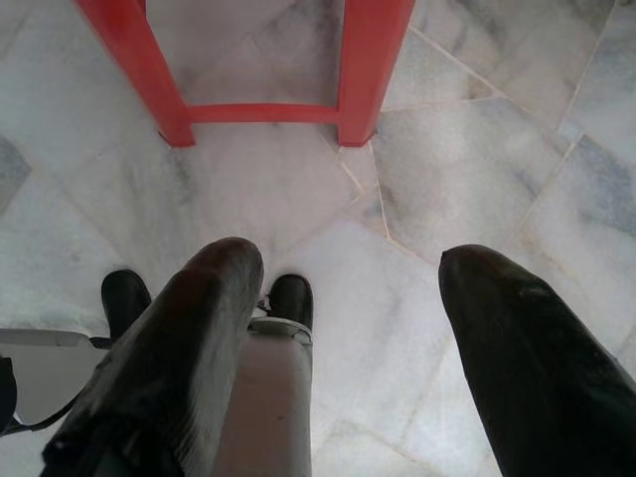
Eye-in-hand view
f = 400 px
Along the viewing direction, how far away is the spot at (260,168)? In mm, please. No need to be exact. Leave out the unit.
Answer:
644
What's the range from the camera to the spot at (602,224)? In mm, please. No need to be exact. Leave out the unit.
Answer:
674
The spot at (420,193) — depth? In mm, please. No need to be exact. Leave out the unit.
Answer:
655
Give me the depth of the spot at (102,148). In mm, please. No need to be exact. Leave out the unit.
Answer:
635
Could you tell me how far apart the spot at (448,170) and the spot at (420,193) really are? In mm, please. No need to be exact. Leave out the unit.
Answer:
61
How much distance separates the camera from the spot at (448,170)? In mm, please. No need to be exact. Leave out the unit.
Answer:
658
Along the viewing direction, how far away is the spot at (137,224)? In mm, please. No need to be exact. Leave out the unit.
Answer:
637
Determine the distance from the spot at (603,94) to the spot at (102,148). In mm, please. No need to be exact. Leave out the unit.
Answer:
840
